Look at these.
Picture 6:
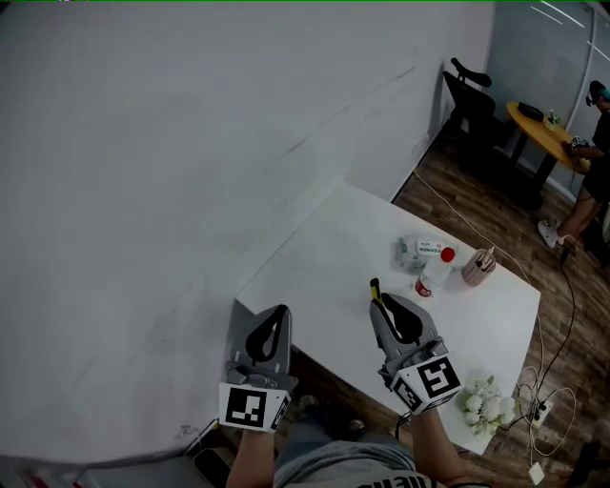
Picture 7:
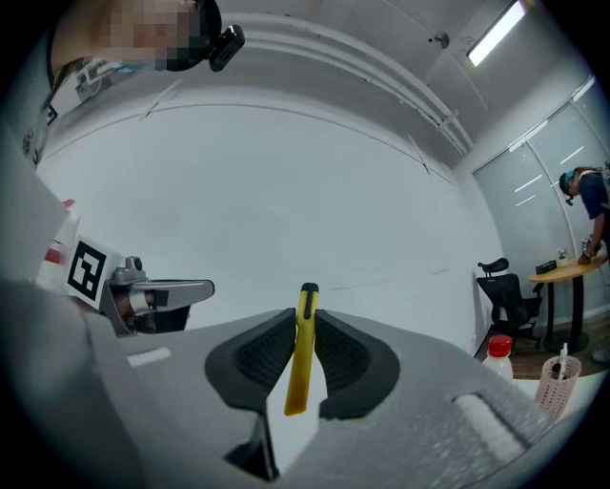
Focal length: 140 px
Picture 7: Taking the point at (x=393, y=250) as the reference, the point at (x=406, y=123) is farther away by 889 mm.
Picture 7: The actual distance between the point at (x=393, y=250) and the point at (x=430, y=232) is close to 459 mm.
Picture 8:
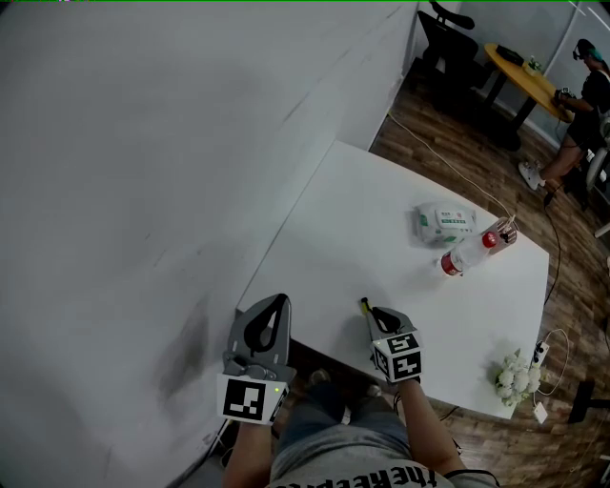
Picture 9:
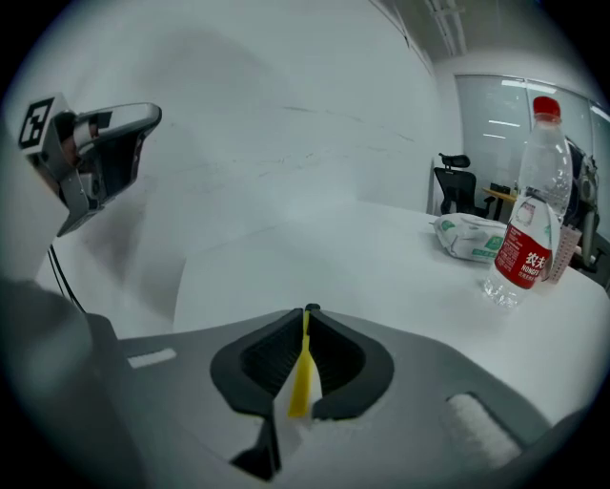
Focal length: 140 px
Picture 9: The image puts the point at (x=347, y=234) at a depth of 320 mm.
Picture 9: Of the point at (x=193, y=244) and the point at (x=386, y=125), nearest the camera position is the point at (x=193, y=244).
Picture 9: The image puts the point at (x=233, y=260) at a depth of 275 mm.
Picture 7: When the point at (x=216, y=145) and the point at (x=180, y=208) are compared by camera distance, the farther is the point at (x=216, y=145).
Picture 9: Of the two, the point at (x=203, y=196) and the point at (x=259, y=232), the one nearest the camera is the point at (x=203, y=196).
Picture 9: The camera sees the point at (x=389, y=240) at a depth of 281 mm.
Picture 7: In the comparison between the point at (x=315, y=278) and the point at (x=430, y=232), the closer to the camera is the point at (x=315, y=278).
